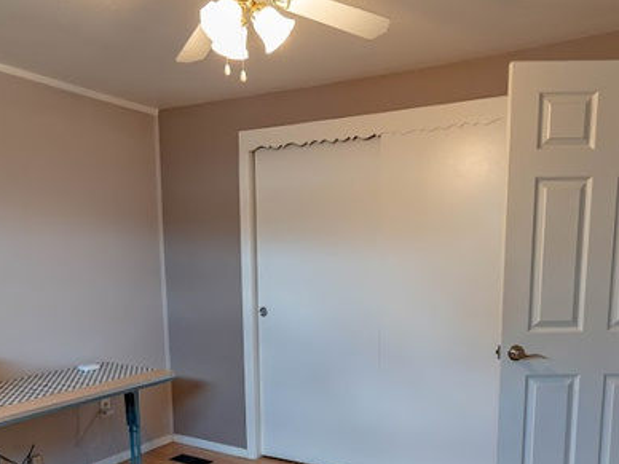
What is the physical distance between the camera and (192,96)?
377cm

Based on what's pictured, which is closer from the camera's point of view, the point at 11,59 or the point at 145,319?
the point at 11,59

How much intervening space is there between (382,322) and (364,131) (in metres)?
1.09

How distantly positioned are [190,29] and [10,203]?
1361 mm

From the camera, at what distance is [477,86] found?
10.3ft

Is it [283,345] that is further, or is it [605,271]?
[283,345]

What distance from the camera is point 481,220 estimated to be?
3.05 m

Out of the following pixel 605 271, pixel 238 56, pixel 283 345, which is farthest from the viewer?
pixel 283 345

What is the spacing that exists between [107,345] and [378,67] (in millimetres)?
2308

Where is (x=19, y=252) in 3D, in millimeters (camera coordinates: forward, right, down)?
(3114, -1584, 148)

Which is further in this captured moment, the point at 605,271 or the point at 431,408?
the point at 431,408

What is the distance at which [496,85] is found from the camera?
3091 millimetres

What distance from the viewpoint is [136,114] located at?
12.9ft

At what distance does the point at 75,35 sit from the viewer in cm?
271

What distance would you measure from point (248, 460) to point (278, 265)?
4.38 ft

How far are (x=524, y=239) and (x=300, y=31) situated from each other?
1340 mm

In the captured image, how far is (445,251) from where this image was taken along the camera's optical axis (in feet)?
10.3

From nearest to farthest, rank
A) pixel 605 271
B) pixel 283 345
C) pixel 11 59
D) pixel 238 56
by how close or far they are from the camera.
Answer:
pixel 238 56, pixel 605 271, pixel 11 59, pixel 283 345

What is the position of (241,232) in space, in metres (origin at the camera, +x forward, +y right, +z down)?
(3.75, -0.44, 0.05)

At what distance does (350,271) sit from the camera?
344cm

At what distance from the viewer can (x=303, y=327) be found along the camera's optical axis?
3.59 metres

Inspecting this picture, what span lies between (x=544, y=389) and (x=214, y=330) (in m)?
2.23

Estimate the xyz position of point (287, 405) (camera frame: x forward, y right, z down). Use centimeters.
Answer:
(361, -15, 118)
